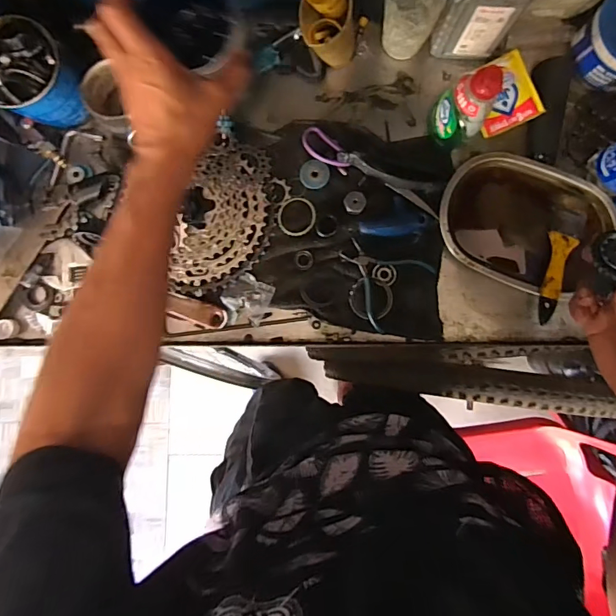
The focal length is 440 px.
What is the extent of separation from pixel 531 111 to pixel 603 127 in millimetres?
102

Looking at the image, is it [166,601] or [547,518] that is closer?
[166,601]

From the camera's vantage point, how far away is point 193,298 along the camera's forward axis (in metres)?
0.562

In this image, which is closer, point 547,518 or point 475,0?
point 475,0

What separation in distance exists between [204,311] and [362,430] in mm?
242

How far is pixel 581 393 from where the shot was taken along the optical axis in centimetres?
68.0

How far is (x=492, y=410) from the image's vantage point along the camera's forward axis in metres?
1.037

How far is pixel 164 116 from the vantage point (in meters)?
0.370

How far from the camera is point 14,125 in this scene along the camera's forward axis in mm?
560

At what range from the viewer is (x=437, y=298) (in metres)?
0.543

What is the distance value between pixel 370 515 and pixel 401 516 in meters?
0.026

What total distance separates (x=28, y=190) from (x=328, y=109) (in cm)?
39.3

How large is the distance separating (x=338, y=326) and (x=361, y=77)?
0.332 metres

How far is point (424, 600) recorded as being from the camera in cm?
27.2

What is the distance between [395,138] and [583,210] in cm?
25.4

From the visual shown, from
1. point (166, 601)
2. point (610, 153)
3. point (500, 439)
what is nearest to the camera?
point (166, 601)

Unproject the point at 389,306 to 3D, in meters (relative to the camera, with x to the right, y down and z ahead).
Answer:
(0.105, -0.006, 0.541)

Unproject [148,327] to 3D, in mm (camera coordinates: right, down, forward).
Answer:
(-125, 11, 379)

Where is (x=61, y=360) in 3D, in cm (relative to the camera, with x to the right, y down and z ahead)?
(-17.0, 3.2, 34.3)

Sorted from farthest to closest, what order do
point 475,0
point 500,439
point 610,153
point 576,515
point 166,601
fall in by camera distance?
point 500,439 → point 576,515 → point 610,153 → point 475,0 → point 166,601

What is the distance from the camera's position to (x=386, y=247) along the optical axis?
1.740ft

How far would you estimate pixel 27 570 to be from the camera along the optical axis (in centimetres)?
26.5

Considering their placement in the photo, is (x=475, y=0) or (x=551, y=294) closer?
(x=475, y=0)
